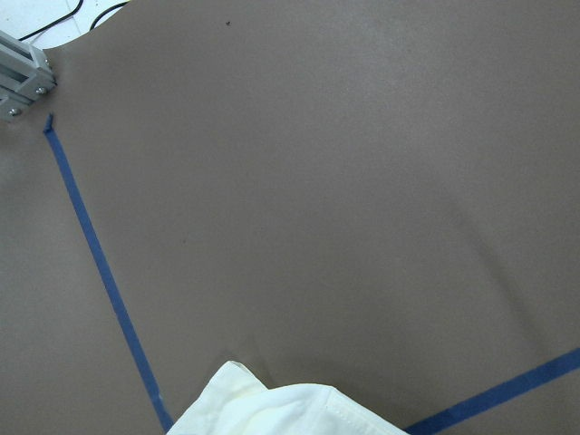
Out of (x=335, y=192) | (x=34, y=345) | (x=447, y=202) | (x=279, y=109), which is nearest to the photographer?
(x=447, y=202)

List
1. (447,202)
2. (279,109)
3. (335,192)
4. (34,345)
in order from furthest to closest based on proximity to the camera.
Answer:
(34,345) → (279,109) → (335,192) → (447,202)

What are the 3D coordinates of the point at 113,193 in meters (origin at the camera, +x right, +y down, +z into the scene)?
(-0.147, -0.019, 0.348)

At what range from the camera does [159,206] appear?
0.334 m

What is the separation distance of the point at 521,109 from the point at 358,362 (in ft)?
0.636

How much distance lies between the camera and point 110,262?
34.1cm

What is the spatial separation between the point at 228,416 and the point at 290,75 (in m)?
0.250

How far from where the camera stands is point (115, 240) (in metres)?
0.342

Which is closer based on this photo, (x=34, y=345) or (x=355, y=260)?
(x=355, y=260)

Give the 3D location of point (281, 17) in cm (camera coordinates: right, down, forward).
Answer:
(-0.8, -15.3, 32.4)

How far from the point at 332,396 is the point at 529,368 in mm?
120

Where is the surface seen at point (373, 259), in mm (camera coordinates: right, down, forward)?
(55, 29, 281)

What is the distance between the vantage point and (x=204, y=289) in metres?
0.314

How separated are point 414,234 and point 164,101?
225 millimetres

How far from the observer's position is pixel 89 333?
0.338 metres

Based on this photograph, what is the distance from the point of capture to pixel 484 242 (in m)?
0.262

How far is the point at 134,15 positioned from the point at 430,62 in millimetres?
254

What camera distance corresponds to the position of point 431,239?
0.891 ft

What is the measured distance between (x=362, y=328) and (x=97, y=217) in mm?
233

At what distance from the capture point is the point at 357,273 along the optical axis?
0.283m

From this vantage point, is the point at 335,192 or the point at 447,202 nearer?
the point at 447,202

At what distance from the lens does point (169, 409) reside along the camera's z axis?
1.016 feet
